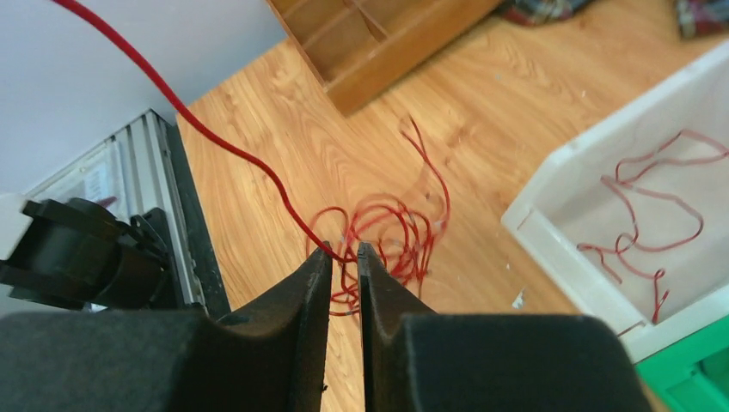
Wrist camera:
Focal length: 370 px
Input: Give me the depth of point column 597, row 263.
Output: 27.2 centimetres.
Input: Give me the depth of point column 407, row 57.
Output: 40.3 centimetres.
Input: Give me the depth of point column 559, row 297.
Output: 27.2 centimetres.
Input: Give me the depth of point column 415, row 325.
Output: 3.3 centimetres.
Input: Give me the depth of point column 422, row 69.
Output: 42.5 centimetres.
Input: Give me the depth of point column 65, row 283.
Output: 28.9 centimetres.
